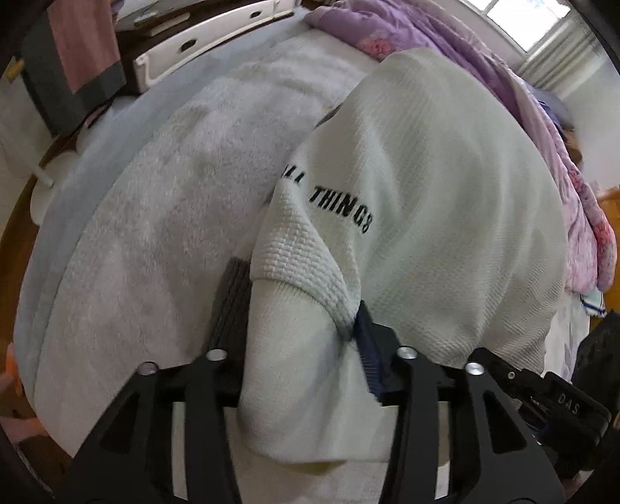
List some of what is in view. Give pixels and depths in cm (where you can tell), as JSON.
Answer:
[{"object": "white bed blanket", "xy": [163, 201], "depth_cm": 20.4}, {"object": "cream waffle-knit sweater", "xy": [426, 163], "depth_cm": 10.7}, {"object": "purple quilt", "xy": [445, 42]}, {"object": "pink-and-grey cloth", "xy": [78, 59]}]

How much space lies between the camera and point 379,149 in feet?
0.348

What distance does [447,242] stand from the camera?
0.372ft

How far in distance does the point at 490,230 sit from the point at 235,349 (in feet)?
0.502

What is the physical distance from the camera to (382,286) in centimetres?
11.6

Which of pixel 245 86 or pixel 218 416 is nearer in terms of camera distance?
pixel 218 416

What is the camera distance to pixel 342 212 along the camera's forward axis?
3.89 inches

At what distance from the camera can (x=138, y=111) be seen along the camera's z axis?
0.722ft

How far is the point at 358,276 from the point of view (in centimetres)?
9.6

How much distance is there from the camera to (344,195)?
103 millimetres

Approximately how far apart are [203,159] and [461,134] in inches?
9.45

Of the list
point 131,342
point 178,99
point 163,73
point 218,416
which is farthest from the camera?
point 163,73

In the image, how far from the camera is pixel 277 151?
0.245 metres

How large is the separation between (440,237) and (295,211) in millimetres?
79

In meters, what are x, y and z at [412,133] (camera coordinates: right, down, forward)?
(0.056, -0.064, 0.112)

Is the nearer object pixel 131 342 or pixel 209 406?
pixel 209 406

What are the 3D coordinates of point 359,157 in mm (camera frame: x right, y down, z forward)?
(21, -41, 99)

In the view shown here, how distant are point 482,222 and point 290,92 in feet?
0.965
